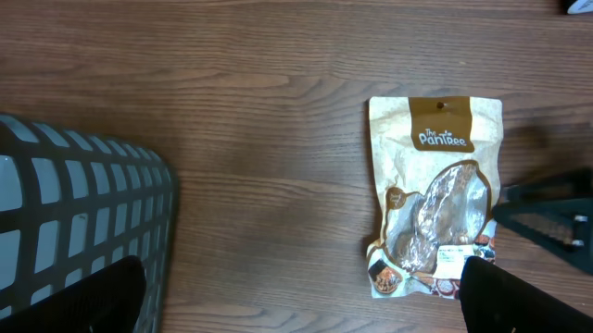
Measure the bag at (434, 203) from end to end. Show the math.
Real span ≈ 21.6 cm
Edges: (433, 293), (436, 98)
Apparent span = sqrt((436 - 433)^2 + (293 - 98)^2) = 195 px
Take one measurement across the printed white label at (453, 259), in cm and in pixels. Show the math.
Real span ≈ 3.6 cm
Edges: (453, 245), (453, 278)
Apparent span = 278 - 245 = 33 px
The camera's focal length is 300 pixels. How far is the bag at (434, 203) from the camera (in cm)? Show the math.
Depth = focal length * real span / apparent span = 300 * 21.6 / 195 = 33.2 cm
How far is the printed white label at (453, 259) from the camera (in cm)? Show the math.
Depth = focal length * real span / apparent span = 300 * 3.6 / 33 = 32.7 cm
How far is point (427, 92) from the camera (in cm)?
34.8
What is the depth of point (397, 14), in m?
0.348
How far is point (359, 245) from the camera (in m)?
0.358
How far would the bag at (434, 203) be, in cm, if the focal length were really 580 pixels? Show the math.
Depth = focal length * real span / apparent span = 580 * 21.6 / 195 = 64.2 cm
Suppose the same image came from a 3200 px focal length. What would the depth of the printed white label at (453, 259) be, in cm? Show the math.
Depth = focal length * real span / apparent span = 3200 * 3.6 / 33 = 349.1 cm
